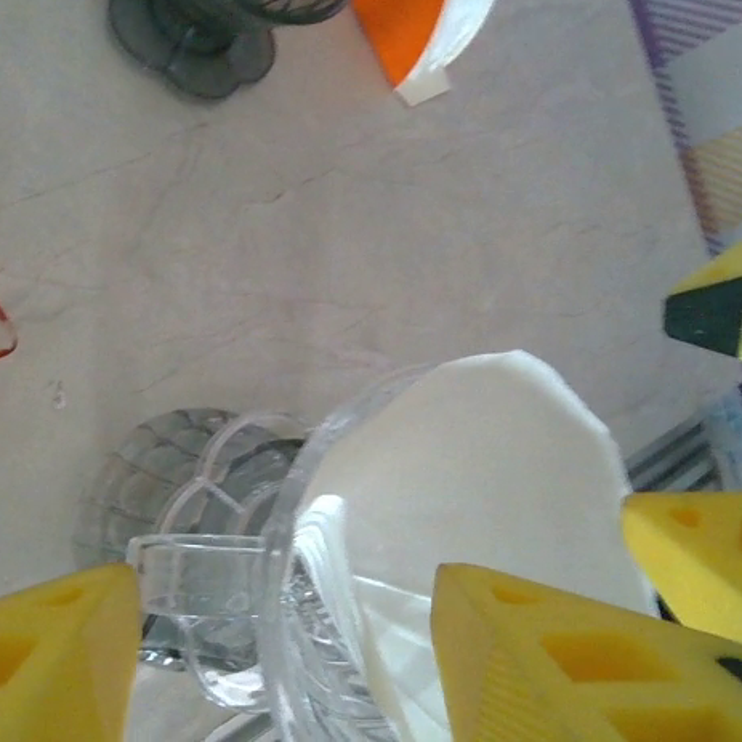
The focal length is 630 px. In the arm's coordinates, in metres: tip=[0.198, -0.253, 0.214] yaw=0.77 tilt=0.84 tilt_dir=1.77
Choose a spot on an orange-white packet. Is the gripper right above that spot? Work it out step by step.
Orange-white packet: pixel (417, 13)
Spot straight below the gripper: (33, 538)
Error right in the picture ~ 0.177 m
Error up in the picture ~ 0.288 m
Picture right, in the arm's axes = (cos(yaw), sin(yaw)) = (cos(0.77), sin(0.77)) = (0.718, 0.696)
Picture up, in the arm's axes = (-sin(yaw), cos(yaw)) = (-0.696, 0.718)
Move = error right * picture right + error up * picture up = 0.177 * (0.718, 0.696) + 0.288 * (-0.696, 0.718) = (-0.073, 0.330) m
New position = tip + move = (0.198, -0.253) + (-0.073, 0.330) = (0.125, 0.077) m
Length of the move = sqrt((-0.073)**2 + 0.330**2) = 0.338 m
Lined up (within 0.02 m)? 0.338 >= 0.02, so no
